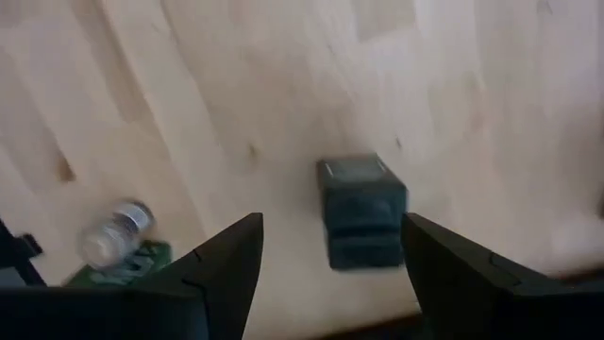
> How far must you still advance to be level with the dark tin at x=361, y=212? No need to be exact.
Looks like 9 cm.
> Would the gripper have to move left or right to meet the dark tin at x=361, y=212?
Right!
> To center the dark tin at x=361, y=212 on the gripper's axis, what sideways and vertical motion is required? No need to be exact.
You'd move 3 cm to the right and 4 cm down.
